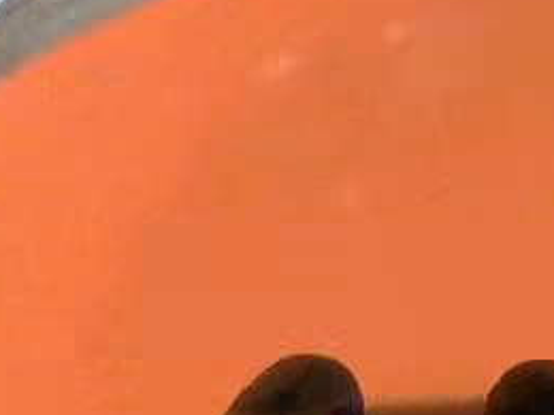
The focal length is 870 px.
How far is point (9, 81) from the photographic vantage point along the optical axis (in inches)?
7.65

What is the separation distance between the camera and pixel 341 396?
88 mm

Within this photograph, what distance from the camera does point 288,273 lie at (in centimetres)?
14.4

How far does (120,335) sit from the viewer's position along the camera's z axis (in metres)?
0.145
